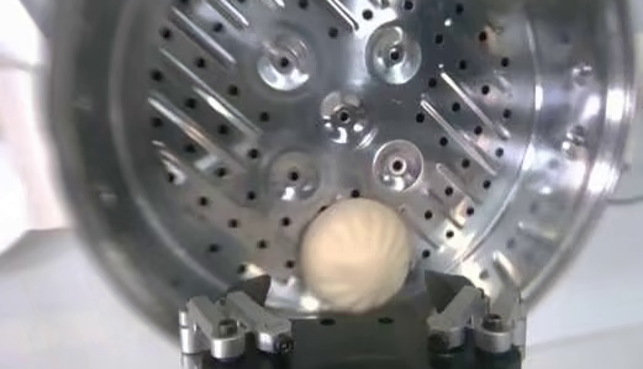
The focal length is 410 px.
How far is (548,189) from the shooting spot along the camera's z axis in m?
0.264

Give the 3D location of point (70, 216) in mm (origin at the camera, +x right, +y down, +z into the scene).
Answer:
(-117, 15, 194)

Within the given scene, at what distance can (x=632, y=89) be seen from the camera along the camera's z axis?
8.60 inches

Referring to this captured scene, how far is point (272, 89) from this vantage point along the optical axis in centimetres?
26.0

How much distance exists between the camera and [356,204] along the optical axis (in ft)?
0.850

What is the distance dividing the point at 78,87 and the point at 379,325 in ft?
0.578

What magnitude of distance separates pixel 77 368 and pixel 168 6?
403 mm

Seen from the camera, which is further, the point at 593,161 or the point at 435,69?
the point at 435,69

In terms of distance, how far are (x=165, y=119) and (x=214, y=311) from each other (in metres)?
0.140

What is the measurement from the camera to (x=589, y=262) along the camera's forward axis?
509 mm

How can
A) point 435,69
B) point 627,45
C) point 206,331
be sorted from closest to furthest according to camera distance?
point 206,331, point 627,45, point 435,69

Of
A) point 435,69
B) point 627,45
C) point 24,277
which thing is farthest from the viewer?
point 24,277

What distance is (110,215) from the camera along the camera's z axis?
0.701ft

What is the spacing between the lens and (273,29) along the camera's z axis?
25.2 cm

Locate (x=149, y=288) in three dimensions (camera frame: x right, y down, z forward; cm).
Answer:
(-9.5, 5.8, 22.8)

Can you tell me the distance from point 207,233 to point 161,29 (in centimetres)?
12.9

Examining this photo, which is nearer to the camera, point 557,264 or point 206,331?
point 206,331

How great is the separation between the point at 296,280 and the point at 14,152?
180 millimetres

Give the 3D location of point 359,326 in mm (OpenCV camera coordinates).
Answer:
(16, 59, 166)

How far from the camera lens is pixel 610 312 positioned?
53.4 cm

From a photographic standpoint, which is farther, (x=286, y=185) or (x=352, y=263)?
(x=286, y=185)

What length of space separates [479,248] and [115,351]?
1.294 feet

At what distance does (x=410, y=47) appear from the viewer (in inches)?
10.50
